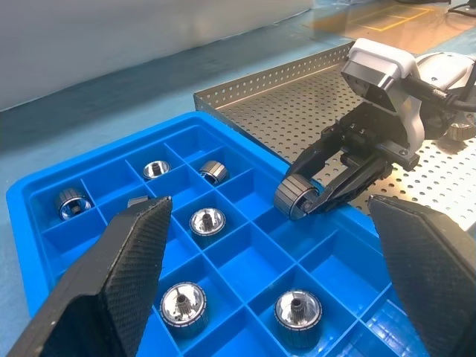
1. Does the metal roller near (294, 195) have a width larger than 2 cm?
yes
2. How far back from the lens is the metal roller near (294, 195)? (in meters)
0.238 m
